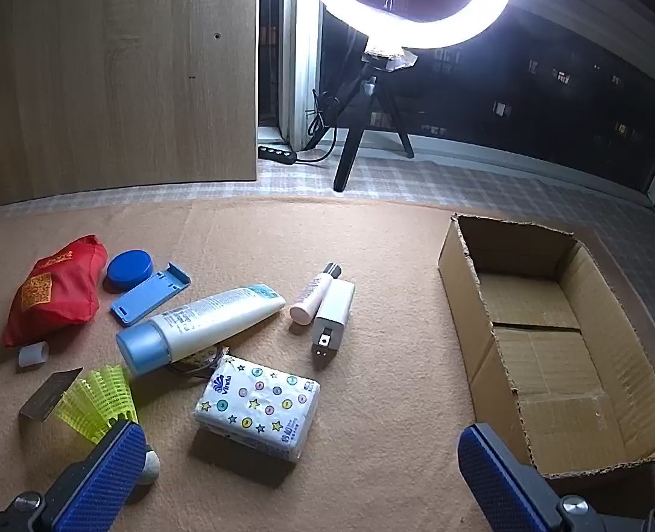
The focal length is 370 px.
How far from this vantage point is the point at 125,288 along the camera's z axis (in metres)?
0.332

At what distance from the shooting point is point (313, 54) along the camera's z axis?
496 mm

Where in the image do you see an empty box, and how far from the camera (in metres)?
(564, 345), 0.319 metres

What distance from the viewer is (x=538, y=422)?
0.256 metres

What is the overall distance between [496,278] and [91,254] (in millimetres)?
420

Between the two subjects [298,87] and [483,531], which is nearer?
[483,531]

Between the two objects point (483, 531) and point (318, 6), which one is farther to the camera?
point (318, 6)

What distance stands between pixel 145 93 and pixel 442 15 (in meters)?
0.382

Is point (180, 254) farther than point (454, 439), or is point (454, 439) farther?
point (180, 254)

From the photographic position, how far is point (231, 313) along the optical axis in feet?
0.935

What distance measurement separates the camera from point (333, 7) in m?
0.415

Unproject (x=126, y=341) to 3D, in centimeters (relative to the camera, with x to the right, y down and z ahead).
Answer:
(-14.2, 5.0, 23.4)

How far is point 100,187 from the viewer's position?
48.0 cm

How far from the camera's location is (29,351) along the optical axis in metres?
0.252

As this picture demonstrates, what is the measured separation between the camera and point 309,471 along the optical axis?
22.4 cm

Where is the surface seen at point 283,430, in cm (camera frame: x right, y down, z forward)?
(-2.7, 10.3, 21.8)

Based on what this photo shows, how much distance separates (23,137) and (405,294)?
595 millimetres

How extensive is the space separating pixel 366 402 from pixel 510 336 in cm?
16.1
